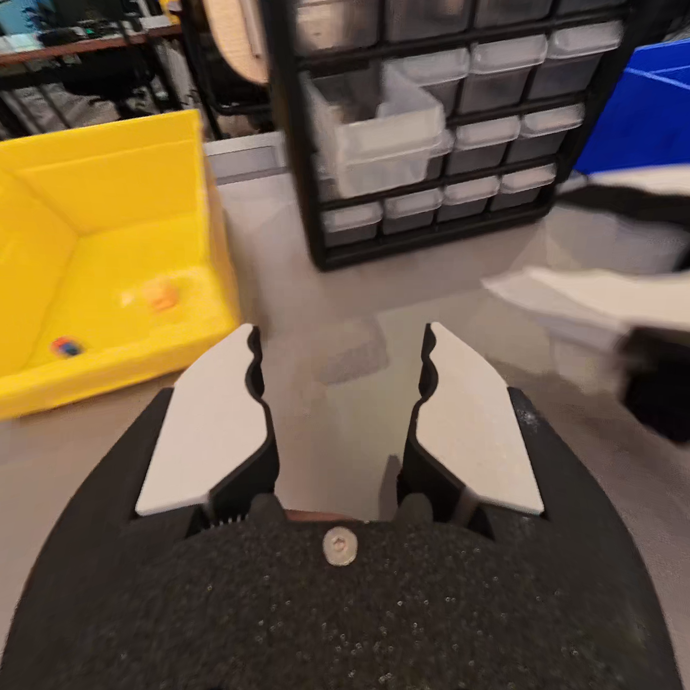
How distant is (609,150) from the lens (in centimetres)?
33.9

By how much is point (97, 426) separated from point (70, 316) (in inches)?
5.49

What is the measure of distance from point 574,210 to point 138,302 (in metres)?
0.487

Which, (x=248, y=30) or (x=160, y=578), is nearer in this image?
(x=160, y=578)

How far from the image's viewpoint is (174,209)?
379mm

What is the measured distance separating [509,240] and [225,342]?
12.58 inches

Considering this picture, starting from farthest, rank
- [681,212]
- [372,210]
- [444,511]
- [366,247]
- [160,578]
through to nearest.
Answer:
[366,247] > [372,210] > [681,212] > [444,511] > [160,578]

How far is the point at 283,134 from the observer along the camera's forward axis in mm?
238

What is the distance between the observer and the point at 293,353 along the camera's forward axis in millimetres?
246

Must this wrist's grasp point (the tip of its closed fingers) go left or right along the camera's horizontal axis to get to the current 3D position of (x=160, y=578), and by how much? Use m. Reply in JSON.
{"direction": "left", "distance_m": 0.028}

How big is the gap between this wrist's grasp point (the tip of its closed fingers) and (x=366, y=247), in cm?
17.2

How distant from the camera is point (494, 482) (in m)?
0.063

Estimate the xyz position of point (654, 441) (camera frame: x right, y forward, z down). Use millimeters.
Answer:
(196, 184, 61)

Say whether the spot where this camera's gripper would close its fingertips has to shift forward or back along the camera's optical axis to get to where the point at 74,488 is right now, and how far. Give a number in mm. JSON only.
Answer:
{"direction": "forward", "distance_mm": 50}

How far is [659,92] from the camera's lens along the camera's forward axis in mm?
277

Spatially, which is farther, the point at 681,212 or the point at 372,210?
the point at 372,210

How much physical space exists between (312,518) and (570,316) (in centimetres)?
16.4

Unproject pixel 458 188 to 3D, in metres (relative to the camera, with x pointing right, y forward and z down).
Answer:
(0.107, 0.272, -0.147)

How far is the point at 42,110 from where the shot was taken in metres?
2.898

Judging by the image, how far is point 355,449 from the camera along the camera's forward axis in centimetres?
19.5

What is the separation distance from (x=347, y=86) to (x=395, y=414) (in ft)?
0.742

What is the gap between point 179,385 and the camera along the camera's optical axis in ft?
0.292

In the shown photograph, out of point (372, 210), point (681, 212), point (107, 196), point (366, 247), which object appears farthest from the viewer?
point (107, 196)

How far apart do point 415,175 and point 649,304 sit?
0.130 metres

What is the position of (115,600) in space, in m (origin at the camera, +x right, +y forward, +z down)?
(-0.035, 0.044, 0.039)

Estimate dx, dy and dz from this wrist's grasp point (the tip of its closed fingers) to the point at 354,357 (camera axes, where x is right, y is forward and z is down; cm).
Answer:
(0.9, 9.5, 2.0)
